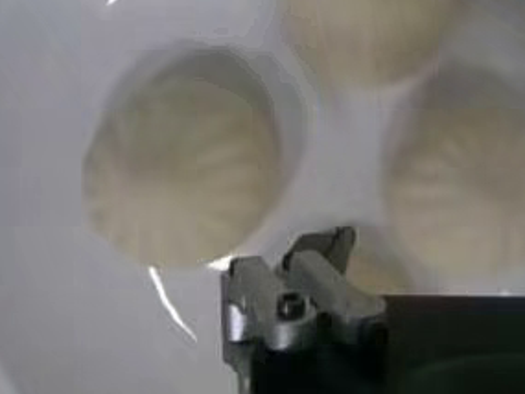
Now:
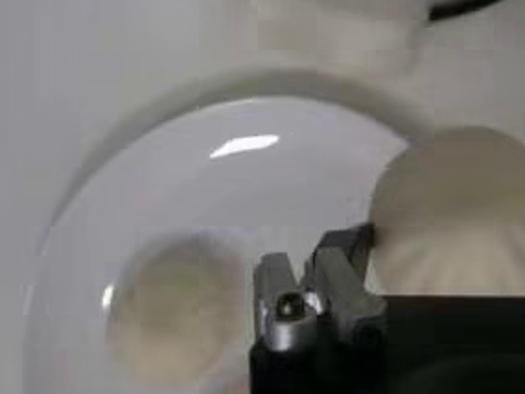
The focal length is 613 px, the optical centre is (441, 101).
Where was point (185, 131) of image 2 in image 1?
out of view
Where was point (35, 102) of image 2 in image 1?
out of view
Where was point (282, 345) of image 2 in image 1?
on the gripper
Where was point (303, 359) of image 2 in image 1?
on the gripper
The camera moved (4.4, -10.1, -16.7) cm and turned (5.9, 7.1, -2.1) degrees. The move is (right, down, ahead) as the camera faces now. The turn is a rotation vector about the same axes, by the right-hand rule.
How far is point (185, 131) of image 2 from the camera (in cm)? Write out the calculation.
In image 1: out of view, so can't triangulate
Depth by eye ≈ 42.2 cm
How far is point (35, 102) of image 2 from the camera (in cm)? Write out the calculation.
In image 1: out of view, so can't triangulate
Depth by eye ≈ 42.3 cm
